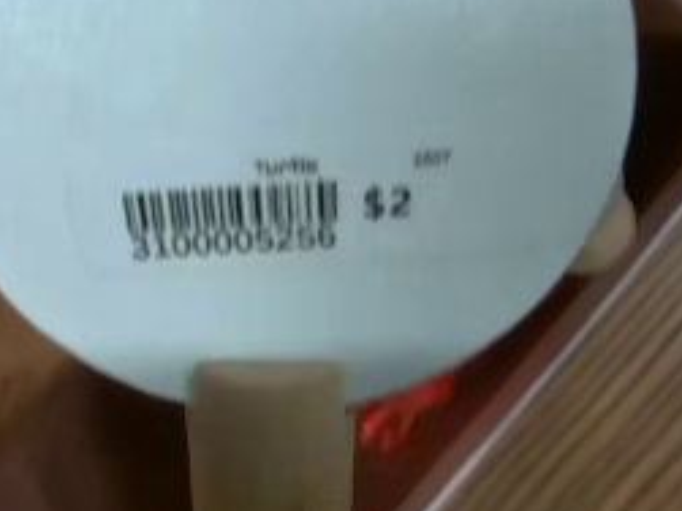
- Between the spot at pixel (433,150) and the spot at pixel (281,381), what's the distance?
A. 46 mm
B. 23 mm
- B.
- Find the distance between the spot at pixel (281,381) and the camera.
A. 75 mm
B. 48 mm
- A.
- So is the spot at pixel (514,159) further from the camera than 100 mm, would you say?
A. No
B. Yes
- A.
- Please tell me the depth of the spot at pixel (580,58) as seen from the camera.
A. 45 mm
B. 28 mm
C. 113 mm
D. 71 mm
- D.
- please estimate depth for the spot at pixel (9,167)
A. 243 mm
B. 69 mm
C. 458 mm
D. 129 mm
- B.
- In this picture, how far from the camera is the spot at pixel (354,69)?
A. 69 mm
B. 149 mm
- A.
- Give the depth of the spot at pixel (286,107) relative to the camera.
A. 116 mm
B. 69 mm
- B.
